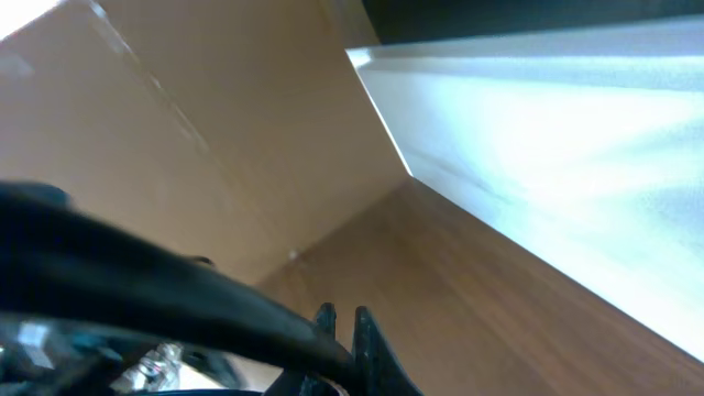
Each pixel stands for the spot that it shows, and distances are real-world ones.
est. distance the spot at pixel (531, 125) to the spot at pixel (655, 213): 15.7 centimeters
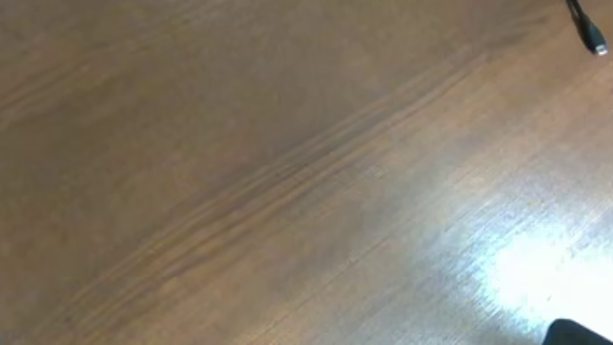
est. distance the spot at pixel (239, 11) to the spot at pixel (115, 298): 26.0 centimeters
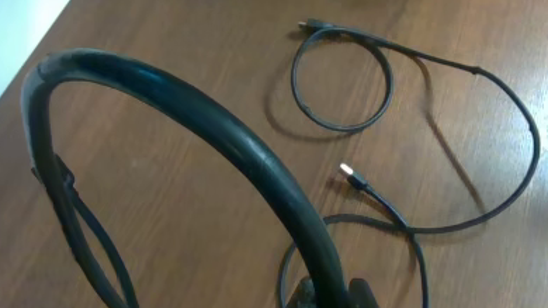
est. distance the spot at pixel (152, 191) to the spot at pixel (92, 217): 6.3 centimeters
